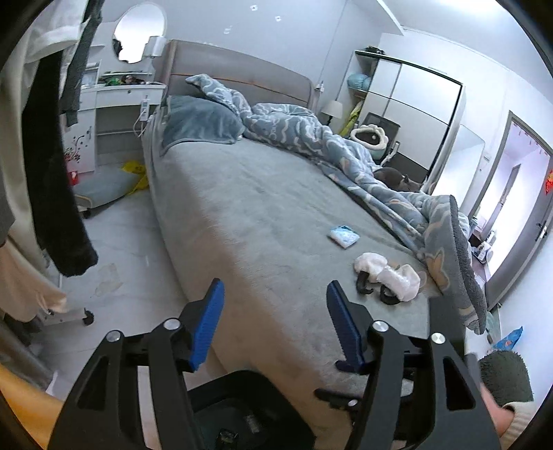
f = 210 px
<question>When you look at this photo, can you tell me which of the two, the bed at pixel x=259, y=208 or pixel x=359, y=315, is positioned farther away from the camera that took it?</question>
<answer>the bed at pixel x=259, y=208</answer>
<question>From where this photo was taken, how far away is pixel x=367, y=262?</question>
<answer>38.3 centimetres</answer>
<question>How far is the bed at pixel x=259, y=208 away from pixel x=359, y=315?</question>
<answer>43.8 centimetres</answer>
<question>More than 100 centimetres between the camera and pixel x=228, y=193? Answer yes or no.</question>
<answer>no</answer>
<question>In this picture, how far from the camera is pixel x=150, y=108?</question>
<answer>110.2 centimetres</answer>
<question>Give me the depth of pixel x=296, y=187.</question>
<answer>68.2 centimetres</answer>
